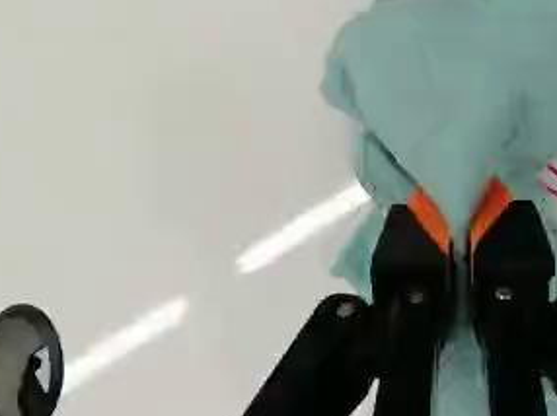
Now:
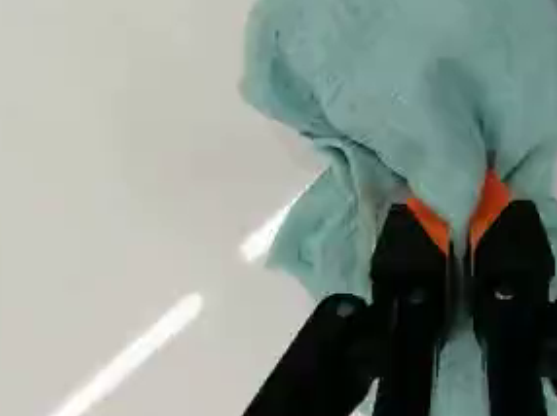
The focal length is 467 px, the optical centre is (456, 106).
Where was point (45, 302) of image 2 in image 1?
[191, 223]
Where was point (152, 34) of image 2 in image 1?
out of view
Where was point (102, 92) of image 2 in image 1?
[290, 40]
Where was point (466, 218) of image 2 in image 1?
moved
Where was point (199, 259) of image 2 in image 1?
[359, 199]
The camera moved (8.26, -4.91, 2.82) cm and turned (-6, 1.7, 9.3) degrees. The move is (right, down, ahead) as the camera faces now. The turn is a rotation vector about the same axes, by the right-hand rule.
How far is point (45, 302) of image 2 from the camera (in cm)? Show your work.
Match in image 1: (191, 223)
Lens distortion: too large to triangulate
Depth by eye ≈ 28.8 cm
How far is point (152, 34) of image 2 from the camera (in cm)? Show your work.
Match in image 1: out of view, so can't triangulate
Depth by eye ≈ 26.8 cm
